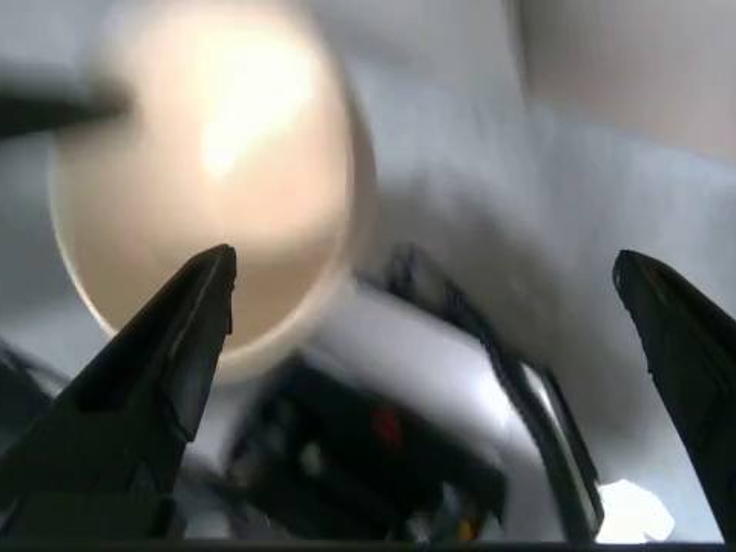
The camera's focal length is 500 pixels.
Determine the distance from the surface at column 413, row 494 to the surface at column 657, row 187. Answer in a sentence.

A straight line from the surface at column 413, row 494 to the surface at column 657, row 187 would be 47.4 cm long.

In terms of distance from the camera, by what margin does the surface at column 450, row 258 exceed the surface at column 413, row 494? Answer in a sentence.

Behind the surface at column 413, row 494, at a greater camera distance, sits the surface at column 450, row 258, by 18.6 cm.

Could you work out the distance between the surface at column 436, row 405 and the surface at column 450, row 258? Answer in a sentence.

The distance of the surface at column 436, row 405 from the surface at column 450, row 258 is about 27.3 cm.

